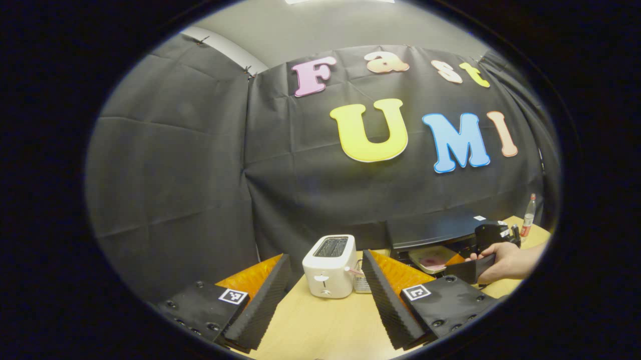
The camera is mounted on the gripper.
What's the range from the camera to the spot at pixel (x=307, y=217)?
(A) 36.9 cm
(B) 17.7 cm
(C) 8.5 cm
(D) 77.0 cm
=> (D)
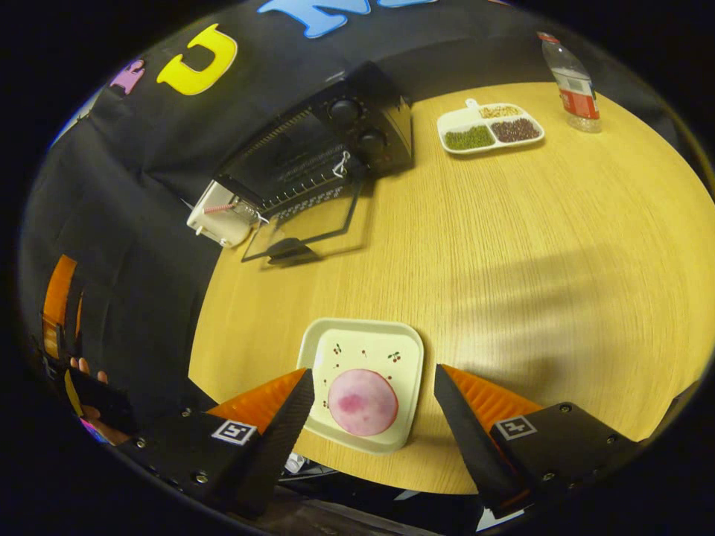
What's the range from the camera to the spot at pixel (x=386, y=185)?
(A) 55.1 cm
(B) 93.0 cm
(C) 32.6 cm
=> (C)
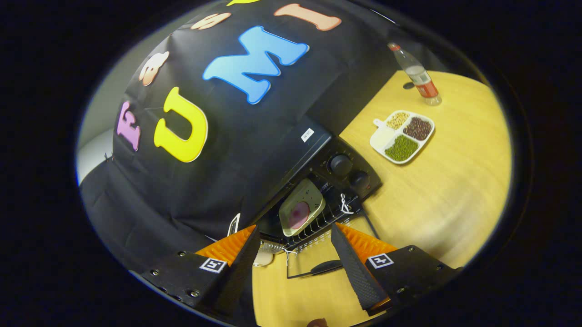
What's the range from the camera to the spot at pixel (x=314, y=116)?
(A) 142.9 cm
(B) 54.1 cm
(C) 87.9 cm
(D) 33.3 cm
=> (B)
